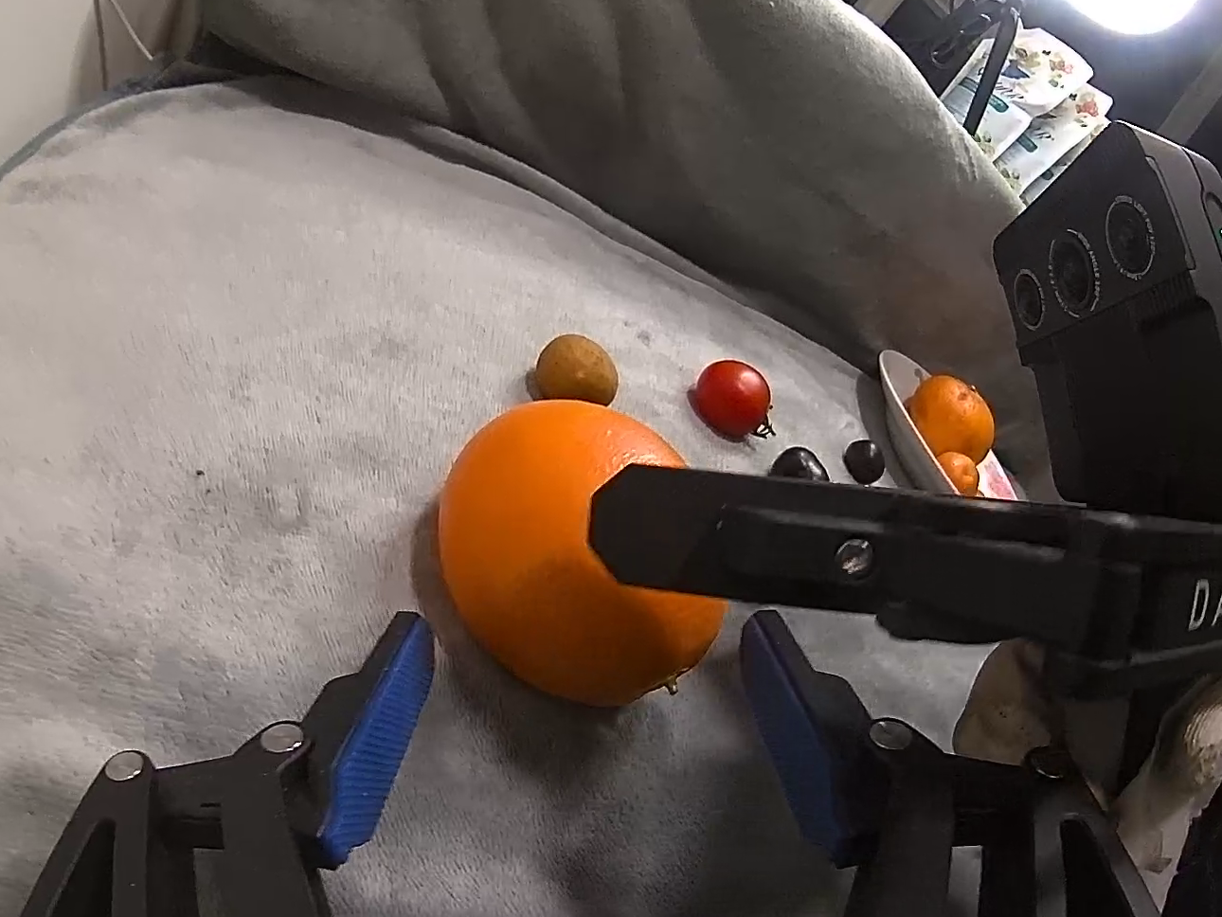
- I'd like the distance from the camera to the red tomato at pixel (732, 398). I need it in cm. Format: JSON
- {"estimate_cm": 23.9}
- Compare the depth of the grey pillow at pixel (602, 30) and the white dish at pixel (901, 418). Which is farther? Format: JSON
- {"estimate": "white dish"}
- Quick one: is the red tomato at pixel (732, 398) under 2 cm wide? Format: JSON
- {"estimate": false}
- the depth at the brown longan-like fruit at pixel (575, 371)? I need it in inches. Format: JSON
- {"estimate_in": 7.6}
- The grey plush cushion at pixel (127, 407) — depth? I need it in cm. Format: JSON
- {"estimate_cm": 11.5}
